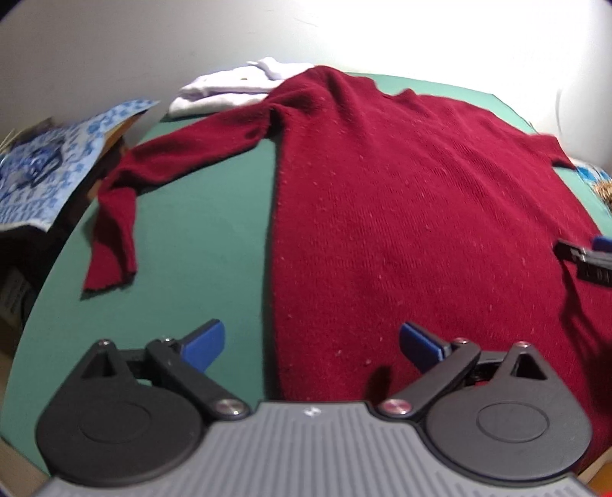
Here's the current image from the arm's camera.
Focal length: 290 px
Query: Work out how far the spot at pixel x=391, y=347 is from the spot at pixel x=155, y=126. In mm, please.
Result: Looks like 474 mm.
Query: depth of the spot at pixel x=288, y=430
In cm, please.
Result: About 5 cm.
